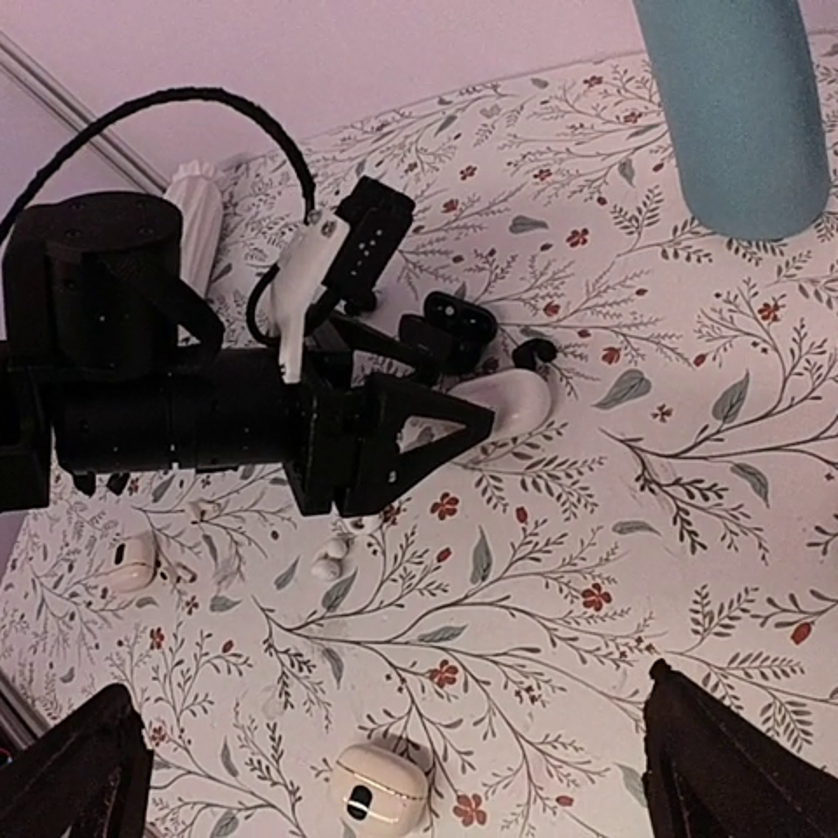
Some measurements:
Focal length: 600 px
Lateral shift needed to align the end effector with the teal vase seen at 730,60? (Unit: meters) I'd say 0.157 m to the right.
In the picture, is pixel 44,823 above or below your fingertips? In the picture, pixel 44,823 is below the fingertips.
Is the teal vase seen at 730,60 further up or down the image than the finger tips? In the image, the teal vase seen at 730,60 appears further up.
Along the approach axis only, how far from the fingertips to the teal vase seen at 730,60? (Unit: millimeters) Approx. 193 mm.
